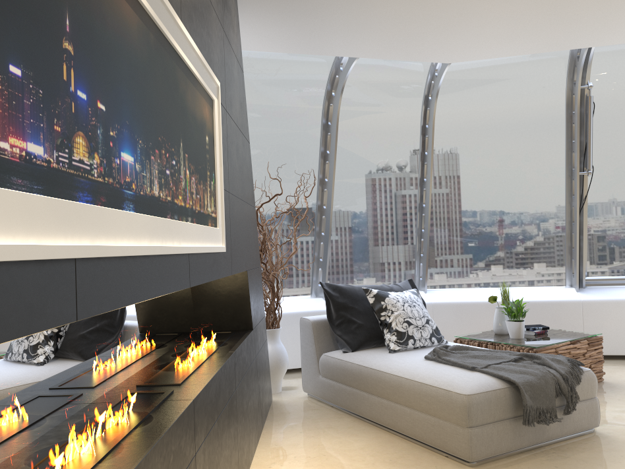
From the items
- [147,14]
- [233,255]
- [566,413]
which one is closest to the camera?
[147,14]

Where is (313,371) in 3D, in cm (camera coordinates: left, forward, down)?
(-1, 492, 115)

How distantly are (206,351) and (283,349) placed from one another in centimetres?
224

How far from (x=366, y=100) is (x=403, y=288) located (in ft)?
7.16

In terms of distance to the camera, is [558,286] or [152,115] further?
[558,286]

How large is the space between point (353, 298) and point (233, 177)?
200cm

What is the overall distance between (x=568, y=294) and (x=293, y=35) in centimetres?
408

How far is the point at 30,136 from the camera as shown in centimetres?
97

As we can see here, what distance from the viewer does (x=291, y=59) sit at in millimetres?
5656

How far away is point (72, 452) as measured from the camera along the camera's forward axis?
60.0 inches

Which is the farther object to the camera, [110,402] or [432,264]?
[432,264]

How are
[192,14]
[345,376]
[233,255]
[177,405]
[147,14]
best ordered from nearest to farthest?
[147,14] → [177,405] → [192,14] → [233,255] → [345,376]

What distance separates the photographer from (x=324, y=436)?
13.1ft

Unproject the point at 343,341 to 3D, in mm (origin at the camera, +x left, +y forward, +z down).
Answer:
(-253, 4735, 864)

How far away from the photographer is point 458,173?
6.60 meters

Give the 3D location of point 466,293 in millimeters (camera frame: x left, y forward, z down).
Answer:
(-1746, 6632, 672)

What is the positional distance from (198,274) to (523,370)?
7.70ft

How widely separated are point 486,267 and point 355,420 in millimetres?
3178

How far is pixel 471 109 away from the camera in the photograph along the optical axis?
6.38 m

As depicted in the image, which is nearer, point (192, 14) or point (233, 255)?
point (192, 14)

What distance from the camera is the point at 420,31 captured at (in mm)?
4456

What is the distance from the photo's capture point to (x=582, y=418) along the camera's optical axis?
3.77m

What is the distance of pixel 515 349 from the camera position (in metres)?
4.86
